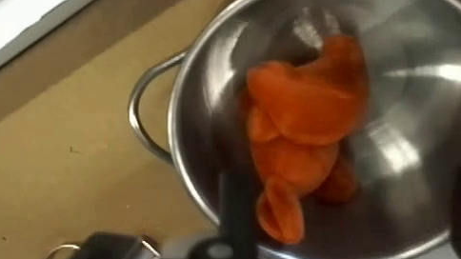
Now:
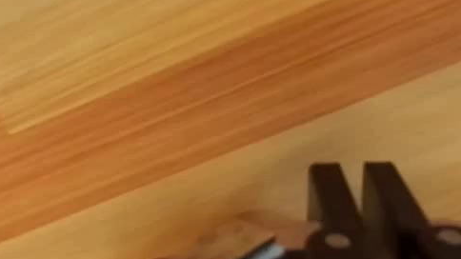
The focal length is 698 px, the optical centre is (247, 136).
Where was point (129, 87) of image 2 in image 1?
out of view
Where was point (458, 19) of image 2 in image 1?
out of view
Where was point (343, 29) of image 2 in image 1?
out of view
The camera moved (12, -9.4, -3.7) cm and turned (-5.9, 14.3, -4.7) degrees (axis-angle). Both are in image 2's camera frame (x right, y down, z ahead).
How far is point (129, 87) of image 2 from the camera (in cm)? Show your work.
Match in image 1: out of view, so can't triangulate
Depth by eye ≈ 19.7 cm
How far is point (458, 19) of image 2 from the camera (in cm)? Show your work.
Match in image 1: out of view, so can't triangulate
Depth by eye ≈ 18.8 cm
